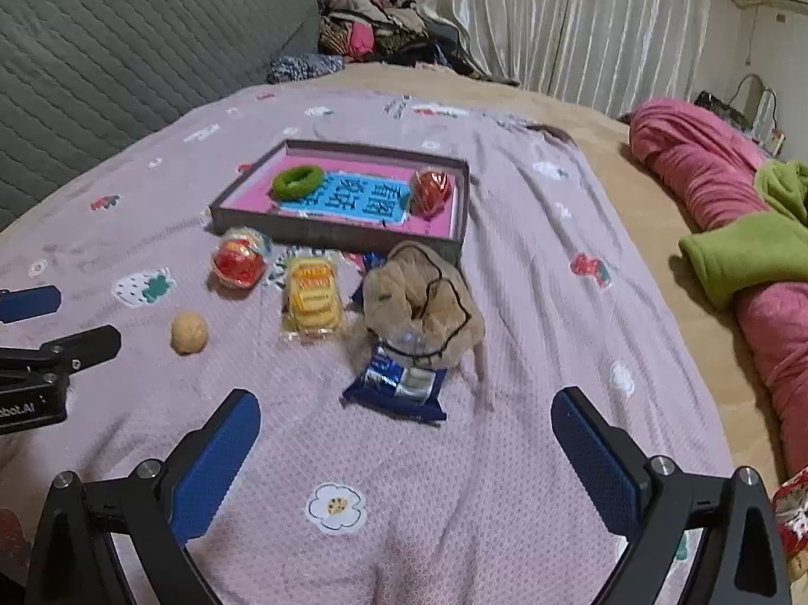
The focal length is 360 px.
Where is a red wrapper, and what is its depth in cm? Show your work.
Location: (432, 188)
Endpoints: (412, 194), (451, 194)
Span in pixels = 451 - 412 = 39 px
Physical span ≈ 4.9 cm
Depth = focal length × physical span / span in pixels = 360 × 4.9 / 39 = 45.2 cm
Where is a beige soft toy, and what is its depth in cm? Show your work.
Location: (451, 327)
Endpoints: (379, 266), (463, 354)
Span in pixels = √((463 - 379)² + (354 - 266)²) = 122 px
Physical span ≈ 8.8 cm
Depth = focal length × physical span / span in pixels = 360 × 8.8 / 122 = 26.0 cm
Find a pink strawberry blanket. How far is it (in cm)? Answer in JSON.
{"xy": [693, 154], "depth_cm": 58.9}
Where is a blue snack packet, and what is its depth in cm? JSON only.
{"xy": [406, 392], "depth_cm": 22.2}
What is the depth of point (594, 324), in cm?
31.3
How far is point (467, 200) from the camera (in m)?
0.43
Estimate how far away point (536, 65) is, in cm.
215.3
